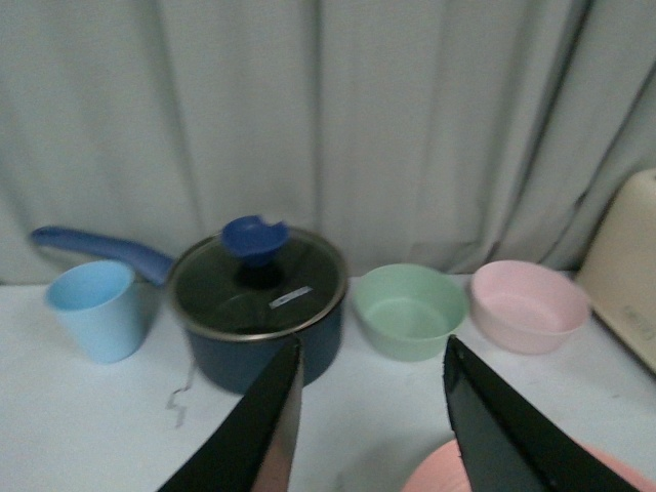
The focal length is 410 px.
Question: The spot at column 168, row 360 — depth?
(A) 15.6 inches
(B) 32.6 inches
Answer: A

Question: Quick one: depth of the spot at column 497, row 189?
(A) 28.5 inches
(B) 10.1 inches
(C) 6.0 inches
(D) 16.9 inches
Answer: D

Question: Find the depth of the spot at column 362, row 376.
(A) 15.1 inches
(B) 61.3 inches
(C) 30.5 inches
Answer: A

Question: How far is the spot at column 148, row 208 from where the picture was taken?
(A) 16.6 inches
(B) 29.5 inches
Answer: A

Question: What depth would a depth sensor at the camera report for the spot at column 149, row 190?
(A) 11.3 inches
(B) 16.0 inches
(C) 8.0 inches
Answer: B

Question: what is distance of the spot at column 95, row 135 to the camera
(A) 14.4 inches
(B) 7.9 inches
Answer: A

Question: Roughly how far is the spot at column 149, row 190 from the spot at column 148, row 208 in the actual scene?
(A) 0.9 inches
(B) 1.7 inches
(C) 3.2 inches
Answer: A

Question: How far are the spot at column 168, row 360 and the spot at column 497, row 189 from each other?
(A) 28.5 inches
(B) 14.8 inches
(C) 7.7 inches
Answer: B

